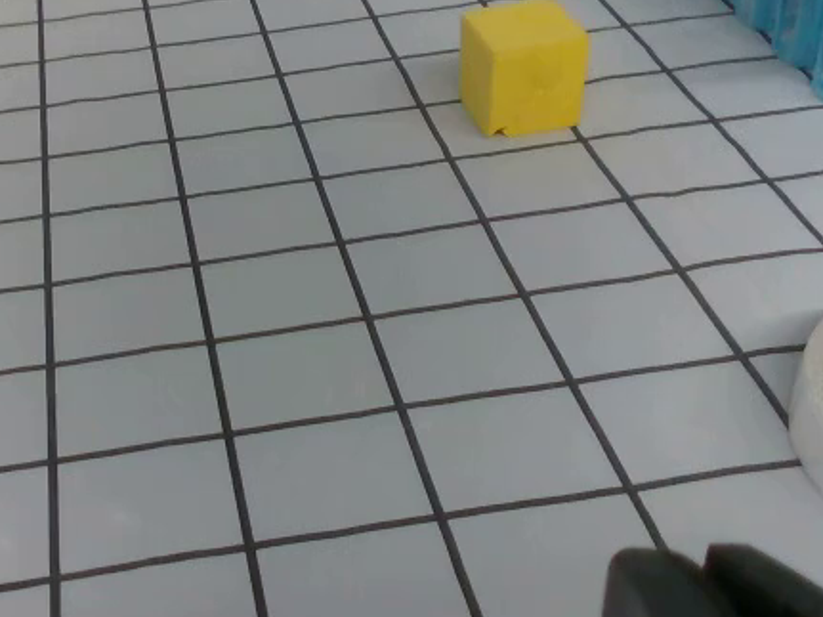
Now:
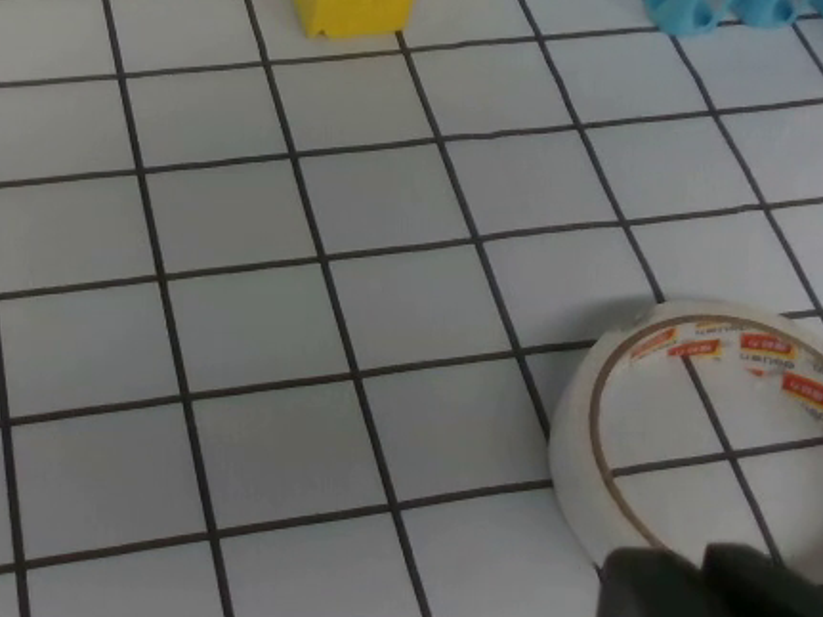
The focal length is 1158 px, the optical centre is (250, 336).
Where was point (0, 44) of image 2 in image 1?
[210, 166]
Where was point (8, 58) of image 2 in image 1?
[217, 175]
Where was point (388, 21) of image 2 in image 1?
[562, 119]
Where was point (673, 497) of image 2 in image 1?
out of view
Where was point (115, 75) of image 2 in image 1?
[312, 178]
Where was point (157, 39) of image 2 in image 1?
[348, 150]
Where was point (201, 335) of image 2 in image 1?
[411, 358]
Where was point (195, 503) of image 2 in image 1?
[420, 490]
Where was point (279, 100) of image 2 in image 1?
[466, 183]
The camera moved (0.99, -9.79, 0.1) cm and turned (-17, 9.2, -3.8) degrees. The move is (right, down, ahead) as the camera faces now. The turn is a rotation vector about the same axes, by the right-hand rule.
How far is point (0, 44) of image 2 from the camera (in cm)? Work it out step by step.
Match in image 1: (210, 166)
Lens distortion: small
Corrected for the turn = (210, 166) rotated by (17, -9.2, 3.8) degrees = (32, -230)
Parallax in y = -230 - 44 = -274 px
Pixels from centre = -230 - 336 = -566 px
Depth = (focal length * move down - pixels from centre * move ahead) / parallax = (1158 * (-9.79) - (-566) * 0.1) / (-274) = (-11336.82 - (-56.6)) / (-274) = -11280.22 / (-274) = 41.2 cm
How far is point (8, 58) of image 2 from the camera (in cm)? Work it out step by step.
Match in image 1: (217, 175)
Lens distortion: small
Corrected for the turn = (217, 175) rotated by (17, -9.2, 3.8) degrees = (40, -218)
Parallax in y = -218 - 58 = -276 px
Pixels from centre = -218 - 336 = -554 px
Depth = (focal length * move down - pixels from centre * move ahead) / parallax = (1158 * (-9.79) - (-554) * 0.1) / (-276) = (-11336.82 - (-55.4)) / (-276) = -11281.42 / (-276) = 40.9 cm
